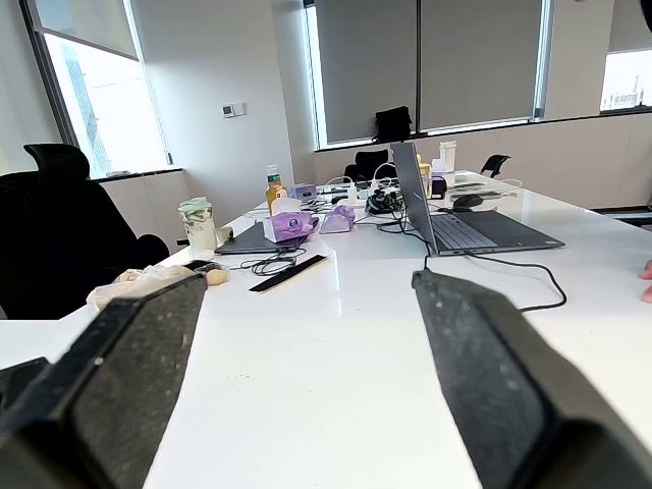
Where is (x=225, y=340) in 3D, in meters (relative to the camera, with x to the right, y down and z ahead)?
(-0.135, 0.115, 0.450)

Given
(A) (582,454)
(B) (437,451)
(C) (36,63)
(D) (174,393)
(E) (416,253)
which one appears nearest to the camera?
(A) (582,454)

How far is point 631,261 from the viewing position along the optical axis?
52.8 cm

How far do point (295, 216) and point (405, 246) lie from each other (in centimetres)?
29.7

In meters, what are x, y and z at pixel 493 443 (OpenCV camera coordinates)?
(0.035, 0.037, 0.062)

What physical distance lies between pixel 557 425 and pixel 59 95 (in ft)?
7.239

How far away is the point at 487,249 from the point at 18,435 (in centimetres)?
70.9

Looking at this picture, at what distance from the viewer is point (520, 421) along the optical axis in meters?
0.056

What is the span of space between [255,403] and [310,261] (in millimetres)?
414

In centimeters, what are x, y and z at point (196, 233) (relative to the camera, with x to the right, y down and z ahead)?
(-32.6, -7.5, 82.5)

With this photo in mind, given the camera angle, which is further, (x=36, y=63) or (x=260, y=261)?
(x=36, y=63)

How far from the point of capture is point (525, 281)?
51.0cm

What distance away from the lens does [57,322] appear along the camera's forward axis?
1.853 ft

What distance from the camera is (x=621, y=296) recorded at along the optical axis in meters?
0.436

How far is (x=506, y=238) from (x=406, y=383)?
1.635ft

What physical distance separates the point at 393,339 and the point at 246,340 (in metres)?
0.207

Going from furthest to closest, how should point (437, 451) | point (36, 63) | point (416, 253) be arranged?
point (36, 63) > point (416, 253) > point (437, 451)

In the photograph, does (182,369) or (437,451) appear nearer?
(182,369)

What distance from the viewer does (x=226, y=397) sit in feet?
1.128

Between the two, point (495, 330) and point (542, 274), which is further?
point (542, 274)

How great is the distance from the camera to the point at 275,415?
1.027 ft

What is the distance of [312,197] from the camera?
1.450 meters

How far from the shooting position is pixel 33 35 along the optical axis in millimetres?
1410
